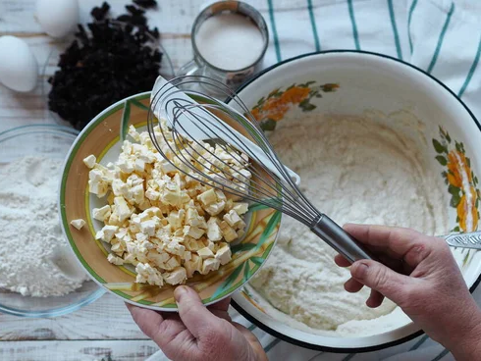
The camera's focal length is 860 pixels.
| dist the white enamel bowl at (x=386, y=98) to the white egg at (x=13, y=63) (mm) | 369 |
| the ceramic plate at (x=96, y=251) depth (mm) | 728 |
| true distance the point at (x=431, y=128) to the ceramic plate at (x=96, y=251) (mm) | 334 |
